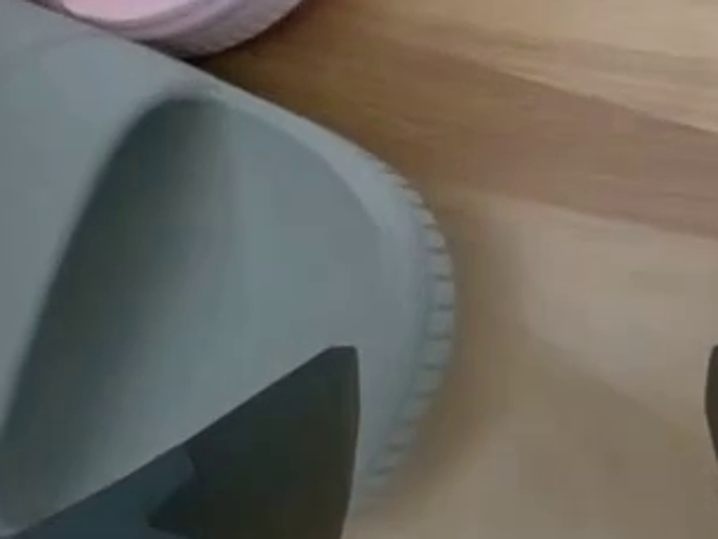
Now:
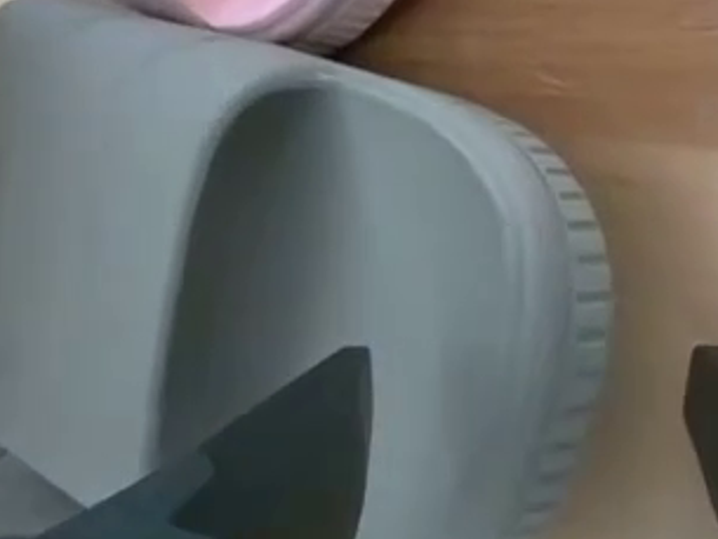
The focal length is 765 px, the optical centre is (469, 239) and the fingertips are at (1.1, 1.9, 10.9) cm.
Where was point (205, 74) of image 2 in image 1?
[106, 75]
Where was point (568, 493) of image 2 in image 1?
[405, 460]
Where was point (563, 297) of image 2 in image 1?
[422, 306]
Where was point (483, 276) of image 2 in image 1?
[364, 287]
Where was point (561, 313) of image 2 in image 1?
[420, 318]
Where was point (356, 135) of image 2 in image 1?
[236, 150]
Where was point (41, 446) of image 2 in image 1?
out of view
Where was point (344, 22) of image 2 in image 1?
[215, 37]
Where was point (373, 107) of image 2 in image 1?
[259, 128]
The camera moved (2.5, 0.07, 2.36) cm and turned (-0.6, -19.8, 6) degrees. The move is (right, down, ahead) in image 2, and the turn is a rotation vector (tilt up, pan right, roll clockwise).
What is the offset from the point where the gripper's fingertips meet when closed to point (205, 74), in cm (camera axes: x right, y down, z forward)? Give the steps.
Same point in image 1: (106, 75)
Lens distortion: small
Without the rotation = (106, 75) rotated by (0.6, 19.8, -6) degrees = (380, 105)
Shift in x = 380 - 205 = 175 px
Pixels from centre = 380 - 469 = -89 px
Depth = (focal length × move right - pixels from centre × move ahead) / shift = (765 × 2.5 - (-89) × 2.36) / 175 = (1912.5 - (-210.04)) / 175 = 2122.54 / 175 = 12.1 cm
Right of the camera = (x - centre x) × depth / focal length = (205 - 469) × 12.1 / 765 = -4.2 cm
Down from the camera = (y - centre y) × depth / focal length = (74 - 239) × 12.1 / 765 = -2.6 cm
Offset = (right, down, depth) - fingertips = (-4.2, -2.6, 12.1) - (1.1, 1.9, 10.9) = (-5.3, -4.5, 1.2) cm
Between the fingers? no
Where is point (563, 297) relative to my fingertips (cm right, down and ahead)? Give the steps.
Same point in image 1: (422, 306)
Lens distortion: small
Without the rotation = (422, 306) rotated by (0.6, 19.8, -6) degrees = (699, 291)
Shift in x = 699 - 563 = 136 px
Pixels from centre = 699 - 469 = 230 px
Depth = (focal length × move right - pixels from centre × move ahead) / shift = (765 × 2.5 - 230 × 2.36) / 136 = (1912.5 - 542.8) / 136 = 1369.7 / 136 = 10.1 cm
Right of the camera = (x - centre x) × depth / focal length = (563 - 469) × 10.1 / 765 = 1.2 cm
Down from the camera = (y - centre y) × depth / focal length = (297 - 239) × 10.1 / 765 = 0.8 cm
Offset = (right, down, depth) - fingertips = (1.2, 0.8, 10.1) - (1.1, 1.9, 10.9) = (0.1, -1.1, -0.8) cm
Between the fingers? maybe
